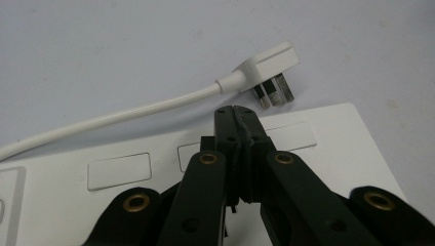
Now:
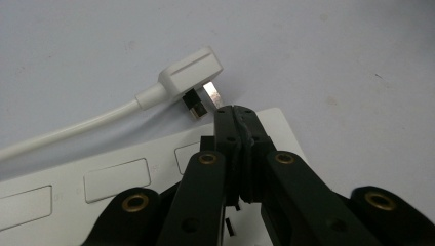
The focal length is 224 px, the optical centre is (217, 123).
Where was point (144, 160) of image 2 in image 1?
moved
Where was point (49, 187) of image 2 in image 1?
[146, 154]
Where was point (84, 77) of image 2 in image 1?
[157, 61]
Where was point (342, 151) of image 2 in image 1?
[402, 151]
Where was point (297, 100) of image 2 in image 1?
[357, 100]
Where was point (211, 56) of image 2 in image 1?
[292, 50]
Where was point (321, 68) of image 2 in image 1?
[380, 71]
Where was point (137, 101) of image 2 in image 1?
[219, 86]
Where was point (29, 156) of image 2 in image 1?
[110, 128]
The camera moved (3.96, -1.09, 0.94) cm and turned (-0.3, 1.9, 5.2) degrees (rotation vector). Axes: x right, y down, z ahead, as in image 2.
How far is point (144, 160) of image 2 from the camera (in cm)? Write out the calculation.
Same point in image 1: it moved, so can't triangulate
Depth by eye ≈ 10.8 cm
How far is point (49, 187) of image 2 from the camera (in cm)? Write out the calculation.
Same point in image 1: (146, 154)
Lens distortion: small
Without the rotation = (146, 154) rotated by (0.3, -1.9, -5.2) degrees = (141, 160)
Parallax in x = 141 − 49 = 92 px
Pixels from centre = 141 − 217 = -76 px
Depth = (focal length × move right − pixels from centre × move ahead) / parallax = (224 × 3.96 − (-76) × 0.94) / 92 = (887.04 − (-71.44)) / 92 = 958.48 / 92 = 10.4 cm
